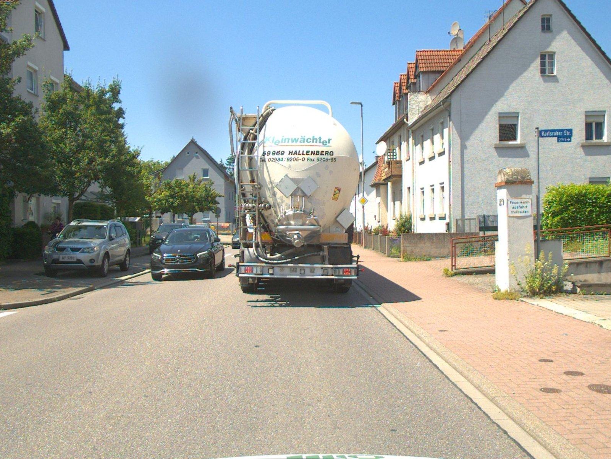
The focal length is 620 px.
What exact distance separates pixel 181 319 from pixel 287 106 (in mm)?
4399

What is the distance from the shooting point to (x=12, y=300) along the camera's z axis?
12.5 metres

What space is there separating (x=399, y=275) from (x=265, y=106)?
7759 millimetres

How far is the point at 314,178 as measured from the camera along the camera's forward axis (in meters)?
11.5

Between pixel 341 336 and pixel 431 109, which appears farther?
pixel 431 109

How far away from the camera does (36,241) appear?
2435 centimetres

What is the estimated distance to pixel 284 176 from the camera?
11506mm

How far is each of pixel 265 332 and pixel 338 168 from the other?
13.1 feet

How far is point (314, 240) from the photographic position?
12.0 metres

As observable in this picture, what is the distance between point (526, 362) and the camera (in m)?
6.76

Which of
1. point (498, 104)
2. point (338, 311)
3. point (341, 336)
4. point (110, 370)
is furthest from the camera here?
point (498, 104)

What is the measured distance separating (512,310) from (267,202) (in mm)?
4770

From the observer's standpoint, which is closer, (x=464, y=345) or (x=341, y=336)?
(x=464, y=345)

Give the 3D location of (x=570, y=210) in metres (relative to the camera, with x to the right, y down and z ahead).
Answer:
(9.73, -0.67, 22.64)

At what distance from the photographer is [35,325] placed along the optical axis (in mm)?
9732

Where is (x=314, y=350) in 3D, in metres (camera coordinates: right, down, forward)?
(0.12, 1.43, 7.67)

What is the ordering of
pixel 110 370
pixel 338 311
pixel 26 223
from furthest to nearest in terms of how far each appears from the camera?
1. pixel 26 223
2. pixel 338 311
3. pixel 110 370

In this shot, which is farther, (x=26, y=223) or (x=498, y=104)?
(x=498, y=104)

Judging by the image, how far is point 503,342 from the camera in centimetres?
790

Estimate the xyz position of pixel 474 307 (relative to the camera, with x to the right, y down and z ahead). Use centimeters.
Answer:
(304, 134, 1112)

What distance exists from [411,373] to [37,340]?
5.12 meters

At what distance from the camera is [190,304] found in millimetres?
12151

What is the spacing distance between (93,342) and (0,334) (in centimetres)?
170
